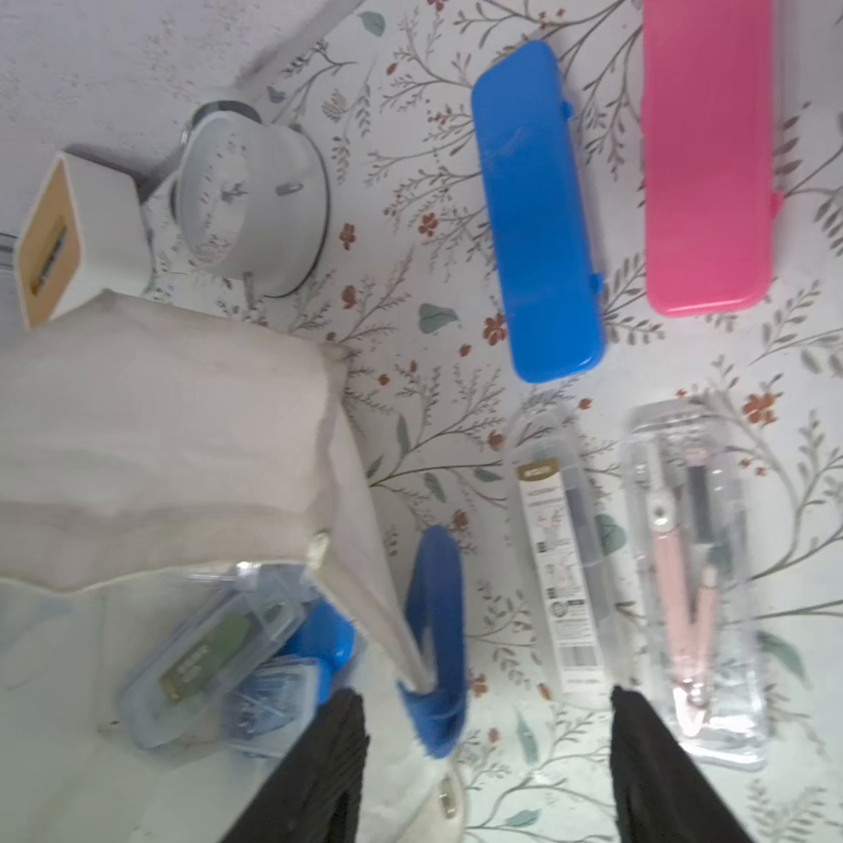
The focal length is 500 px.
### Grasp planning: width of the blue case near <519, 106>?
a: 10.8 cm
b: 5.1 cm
b

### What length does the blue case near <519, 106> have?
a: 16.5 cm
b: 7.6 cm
a

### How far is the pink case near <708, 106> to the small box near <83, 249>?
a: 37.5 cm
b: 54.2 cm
b

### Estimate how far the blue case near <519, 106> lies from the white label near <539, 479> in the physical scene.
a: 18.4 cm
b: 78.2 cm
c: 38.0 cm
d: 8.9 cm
a

